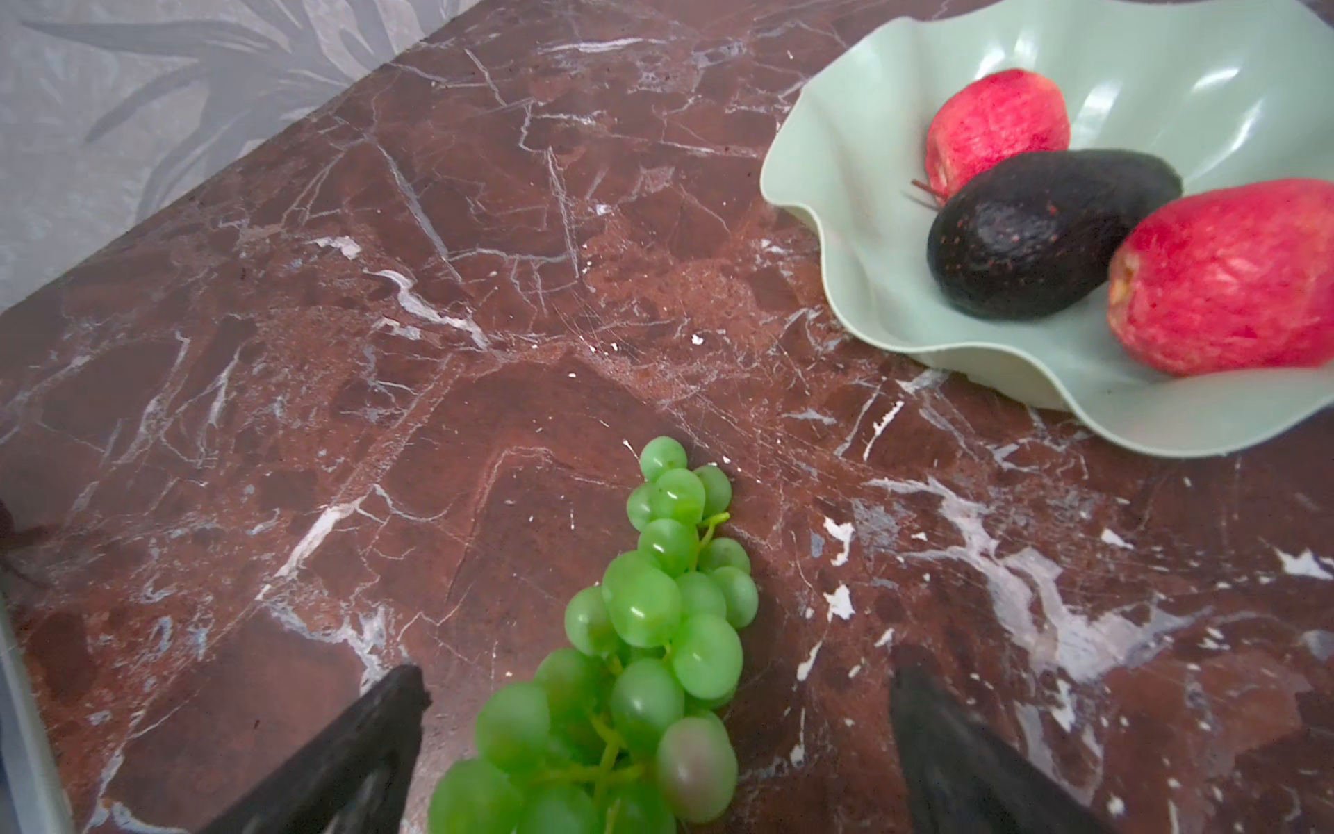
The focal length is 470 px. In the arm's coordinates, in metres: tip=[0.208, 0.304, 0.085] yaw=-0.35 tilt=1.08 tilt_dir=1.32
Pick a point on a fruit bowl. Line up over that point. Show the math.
Fruit bowl: at (1192, 82)
Where the gripper would land: (662, 699)
Error right in the picture ≈ 0.235 m
Error up in the picture ≈ 0.213 m
Picture right, in the arm's axes = (cos(yaw), sin(yaw)) = (cos(-0.35), sin(-0.35)) = (0.939, -0.343)
Picture up, in the arm's axes = (-sin(yaw), cos(yaw)) = (0.343, 0.939)
Move = error right · picture right + error up · picture up = 0.235 · (0.939, -0.343) + 0.213 · (0.343, 0.939) = (0.294, 0.119) m
Target = tip + move = (0.208, 0.304) + (0.294, 0.119) = (0.502, 0.423) m
Length of the move = √(0.294² + 0.119²) = 0.317 m
Lined up before the move (within 0.02 m)? 0.317 ≥ 0.02, so no
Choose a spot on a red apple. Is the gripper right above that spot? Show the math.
Red apple: at (1178, 290)
Where the gripper would land: (662, 699)
Error right in the picture ≈ 0.161 m
Error up in the picture ≈ 0.097 m
Picture right, in the arm's axes = (cos(yaw), sin(yaw)) = (cos(-0.35), sin(-0.35)) = (0.939, -0.343)
Picture up, in the arm's axes = (-sin(yaw), cos(yaw)) = (0.343, 0.939)
Move = error right · picture right + error up · picture up = 0.161 · (0.939, -0.343) + 0.097 · (0.343, 0.939) = (0.184, 0.036) m
Target = tip + move = (0.208, 0.304) + (0.184, 0.036) = (0.392, 0.340) m
Length of the move = √(0.184² + 0.036²) = 0.187 m
Lined up (within 0.02 m)? 0.187 ≥ 0.02, so no
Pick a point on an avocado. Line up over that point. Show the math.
Avocado: at (1030, 230)
Where the gripper would land: (662, 699)
Error right in the picture ≈ 0.138 m
Error up in the picture ≈ 0.135 m
Picture right, in the arm's axes = (cos(yaw), sin(yaw)) = (cos(-0.35), sin(-0.35)) = (0.939, -0.343)
Picture up, in the arm's axes = (-sin(yaw), cos(yaw)) = (0.343, 0.939)
Move = error right · picture right + error up · picture up = 0.138 · (0.939, -0.343) + 0.135 · (0.343, 0.939) = (0.176, 0.079) m
Target = tip + move = (0.208, 0.304) + (0.176, 0.079) = (0.384, 0.383) m
Length of the move = √(0.176² + 0.079²) = 0.193 m
Lined up before the move (within 0.02 m)? 0.193 ≥ 0.02, so no
